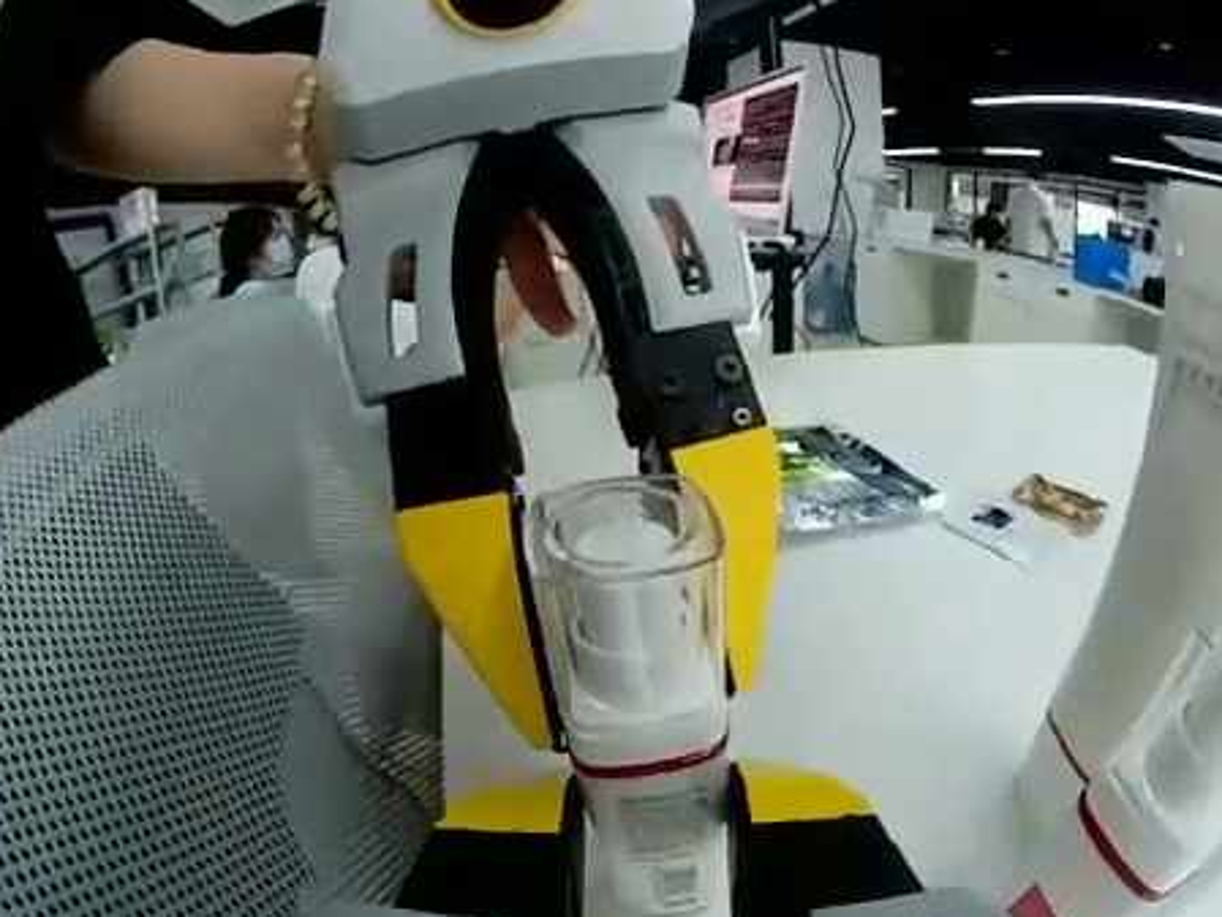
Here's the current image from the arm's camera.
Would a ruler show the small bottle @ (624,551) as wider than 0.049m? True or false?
false

